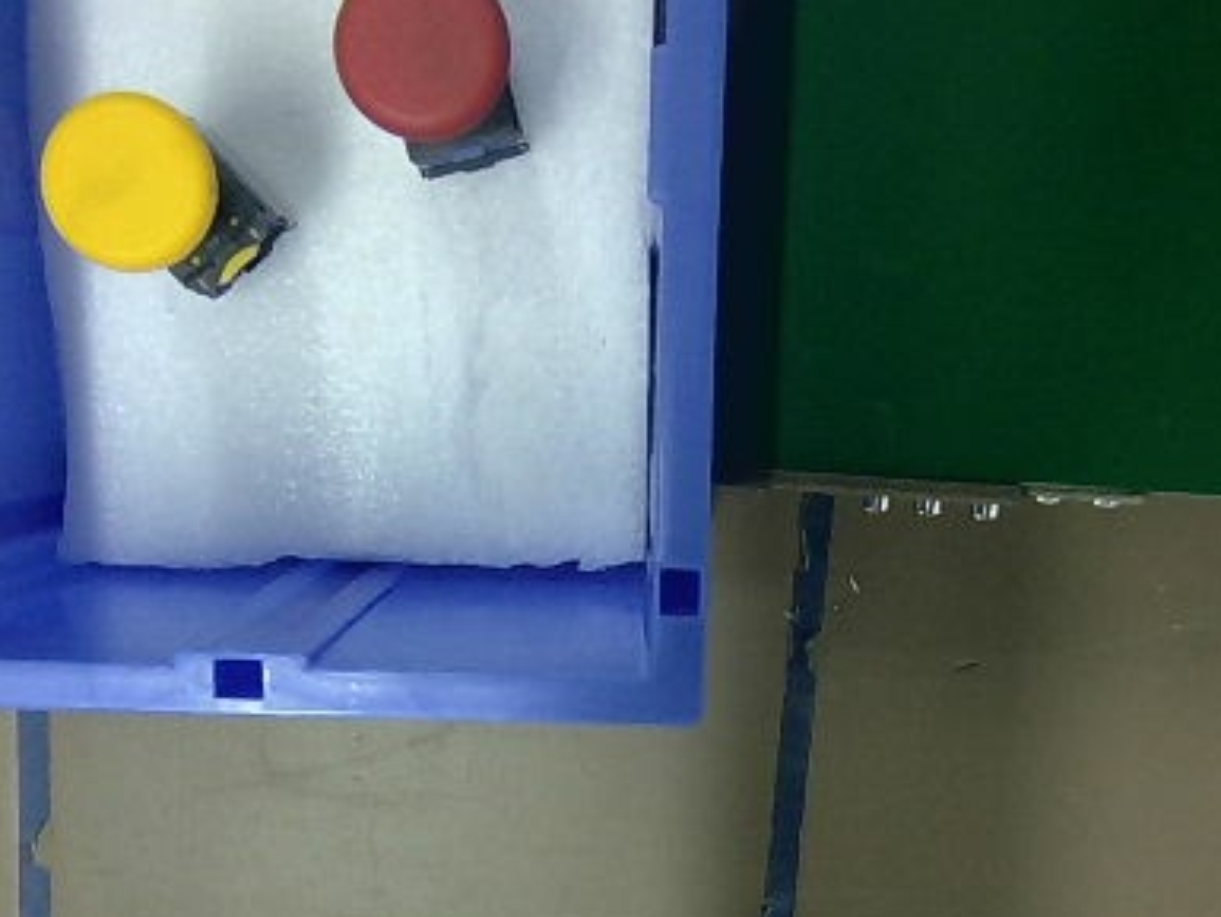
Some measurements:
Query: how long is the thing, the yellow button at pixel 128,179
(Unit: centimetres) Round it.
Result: ~6 centimetres
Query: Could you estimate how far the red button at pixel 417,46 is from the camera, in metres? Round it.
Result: ~0.32 metres
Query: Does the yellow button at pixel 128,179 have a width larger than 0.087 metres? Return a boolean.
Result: false
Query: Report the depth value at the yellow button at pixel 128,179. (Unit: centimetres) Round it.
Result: ~32 centimetres
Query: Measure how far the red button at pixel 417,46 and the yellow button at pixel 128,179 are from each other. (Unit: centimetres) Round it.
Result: ~7 centimetres
